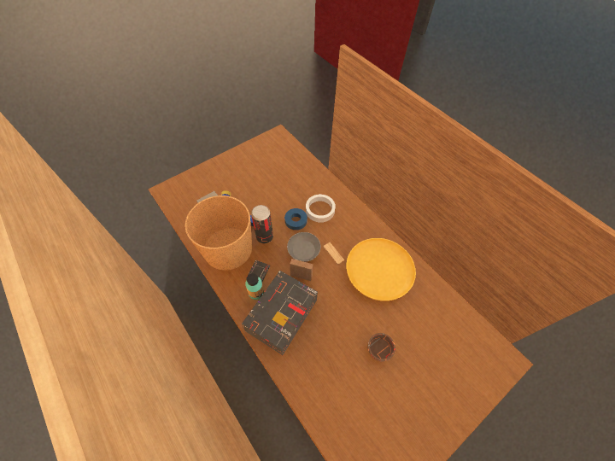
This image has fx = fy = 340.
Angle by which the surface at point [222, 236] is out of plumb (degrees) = 90
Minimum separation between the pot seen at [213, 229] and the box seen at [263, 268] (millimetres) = 24
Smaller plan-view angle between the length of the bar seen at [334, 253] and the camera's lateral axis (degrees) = 56
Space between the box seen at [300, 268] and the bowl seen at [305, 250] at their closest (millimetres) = 24
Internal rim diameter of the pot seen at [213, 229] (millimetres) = 164
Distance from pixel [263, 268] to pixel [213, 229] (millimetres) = 202
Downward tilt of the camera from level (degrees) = 58
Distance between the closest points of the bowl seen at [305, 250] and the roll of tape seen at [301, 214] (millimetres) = 28
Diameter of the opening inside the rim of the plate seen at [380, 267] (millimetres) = 194
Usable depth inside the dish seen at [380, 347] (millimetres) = 25
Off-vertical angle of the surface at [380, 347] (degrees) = 90
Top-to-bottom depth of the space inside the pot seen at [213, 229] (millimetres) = 144
